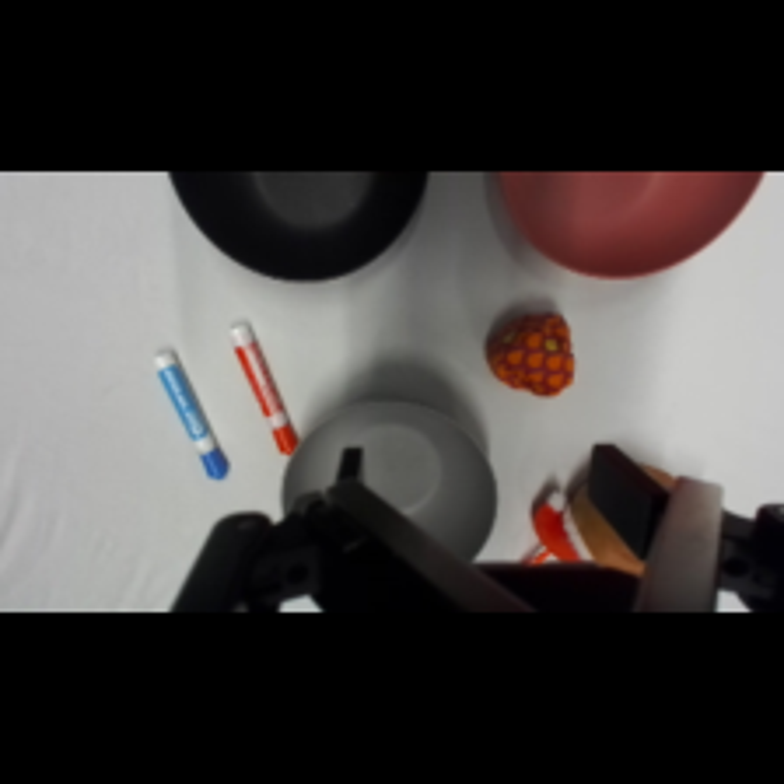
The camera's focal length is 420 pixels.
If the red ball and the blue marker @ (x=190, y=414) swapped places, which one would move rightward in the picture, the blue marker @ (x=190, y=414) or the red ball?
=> the blue marker
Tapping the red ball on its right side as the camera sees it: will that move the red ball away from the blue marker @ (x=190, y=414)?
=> no
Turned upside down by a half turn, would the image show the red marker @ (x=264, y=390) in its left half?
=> no
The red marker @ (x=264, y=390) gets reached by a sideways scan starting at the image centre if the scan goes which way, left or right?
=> left
